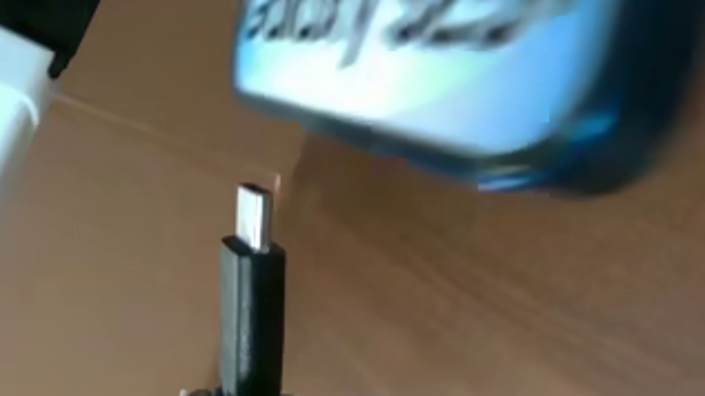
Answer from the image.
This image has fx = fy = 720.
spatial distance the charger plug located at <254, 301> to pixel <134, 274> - 824 millimetres
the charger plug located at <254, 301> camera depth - 90 millimetres
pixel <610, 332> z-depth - 437 millimetres
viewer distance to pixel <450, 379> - 540 millimetres
